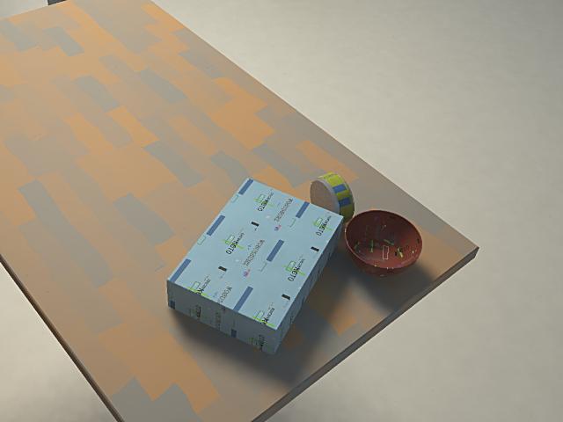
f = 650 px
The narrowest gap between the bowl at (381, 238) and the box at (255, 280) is 0.9 centimeters.
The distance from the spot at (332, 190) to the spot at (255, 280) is 20.4 centimeters.
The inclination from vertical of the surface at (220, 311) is 0 deg.
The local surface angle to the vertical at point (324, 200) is 0 deg.
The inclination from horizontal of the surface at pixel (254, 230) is 0 deg.
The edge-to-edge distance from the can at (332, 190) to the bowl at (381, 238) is 1.1 centimeters.
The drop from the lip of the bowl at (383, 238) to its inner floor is 4.5 centimeters.
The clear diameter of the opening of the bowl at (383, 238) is 11.5 centimeters.
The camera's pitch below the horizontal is 46 deg.
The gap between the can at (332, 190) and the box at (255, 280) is 0.6 centimeters.
